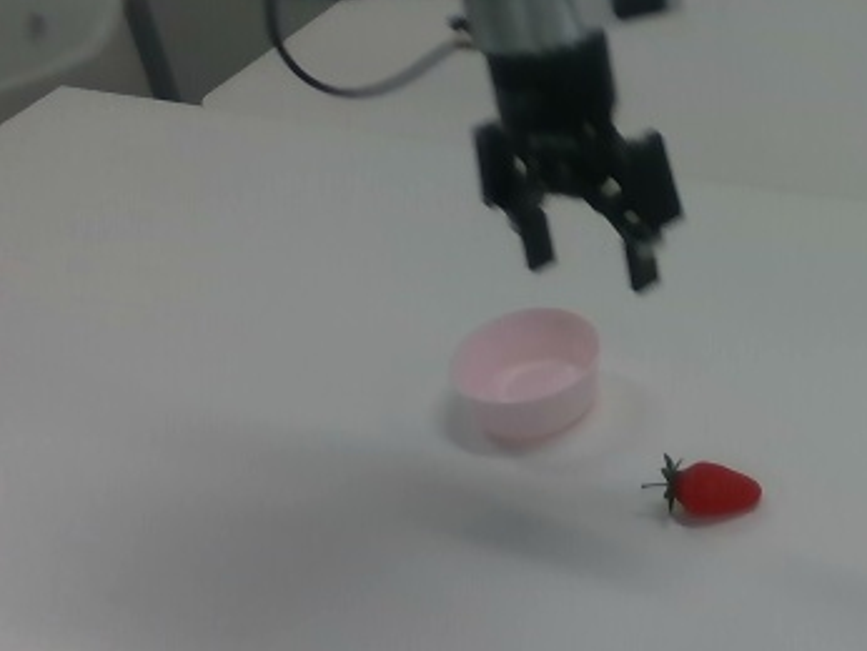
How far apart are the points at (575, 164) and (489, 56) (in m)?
0.082
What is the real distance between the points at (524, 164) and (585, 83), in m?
0.077
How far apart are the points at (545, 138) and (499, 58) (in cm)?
6.1
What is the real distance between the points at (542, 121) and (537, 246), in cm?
12.6
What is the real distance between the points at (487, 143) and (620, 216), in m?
0.111
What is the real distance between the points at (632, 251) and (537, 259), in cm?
9.6
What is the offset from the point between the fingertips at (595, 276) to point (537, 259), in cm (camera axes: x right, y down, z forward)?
-3.9, -1.1, 2.0
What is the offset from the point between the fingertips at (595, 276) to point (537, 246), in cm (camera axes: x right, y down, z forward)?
-3.9, -1.9, 1.9
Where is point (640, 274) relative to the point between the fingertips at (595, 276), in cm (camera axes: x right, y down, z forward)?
3.0, -0.2, -4.2
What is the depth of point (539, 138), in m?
0.935
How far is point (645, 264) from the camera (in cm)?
92.9
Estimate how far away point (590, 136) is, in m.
0.906
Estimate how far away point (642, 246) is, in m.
0.923
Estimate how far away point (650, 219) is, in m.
0.900
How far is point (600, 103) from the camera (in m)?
0.902
